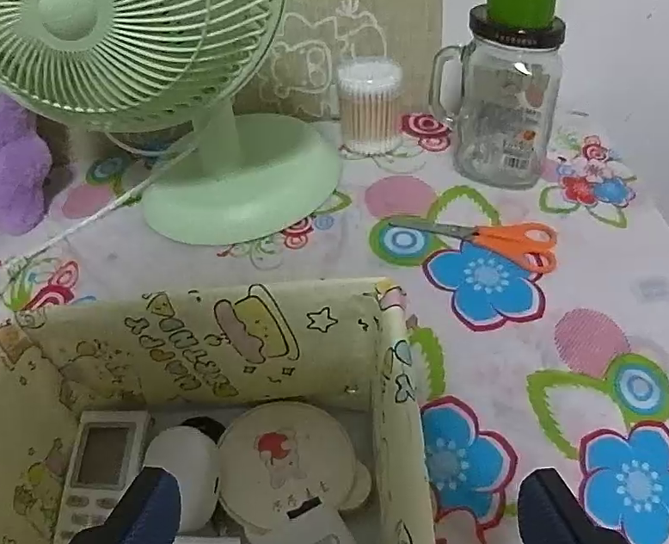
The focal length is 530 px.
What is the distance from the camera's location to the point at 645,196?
1.335 ft

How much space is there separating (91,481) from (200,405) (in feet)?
0.241

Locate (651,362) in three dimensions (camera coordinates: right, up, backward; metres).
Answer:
(0.202, -0.053, -0.291)

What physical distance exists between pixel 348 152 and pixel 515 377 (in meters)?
0.262

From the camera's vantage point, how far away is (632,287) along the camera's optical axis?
0.335 metres

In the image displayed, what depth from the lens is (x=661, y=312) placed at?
1.045 feet

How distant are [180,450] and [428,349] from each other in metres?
0.158

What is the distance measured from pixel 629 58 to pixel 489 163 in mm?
258

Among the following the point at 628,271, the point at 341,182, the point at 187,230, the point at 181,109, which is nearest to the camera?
the point at 181,109

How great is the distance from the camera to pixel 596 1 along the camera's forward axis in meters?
0.435

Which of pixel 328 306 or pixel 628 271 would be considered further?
pixel 628 271

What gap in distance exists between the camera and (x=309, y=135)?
45.5 cm

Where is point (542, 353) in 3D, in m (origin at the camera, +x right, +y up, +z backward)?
(0.127, -0.048, -0.304)

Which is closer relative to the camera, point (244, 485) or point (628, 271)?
point (244, 485)

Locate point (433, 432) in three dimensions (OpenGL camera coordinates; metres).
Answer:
(0.054, -0.086, -0.274)

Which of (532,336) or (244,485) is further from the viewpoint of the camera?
(532,336)

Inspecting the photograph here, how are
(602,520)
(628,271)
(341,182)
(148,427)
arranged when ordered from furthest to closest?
(341,182)
(628,271)
(148,427)
(602,520)

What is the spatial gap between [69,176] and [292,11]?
27.9cm

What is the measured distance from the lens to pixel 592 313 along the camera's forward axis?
322mm

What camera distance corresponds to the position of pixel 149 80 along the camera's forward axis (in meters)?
0.266

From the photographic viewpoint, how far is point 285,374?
0.837ft

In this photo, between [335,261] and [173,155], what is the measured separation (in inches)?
7.54

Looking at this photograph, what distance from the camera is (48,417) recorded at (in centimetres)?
24.3
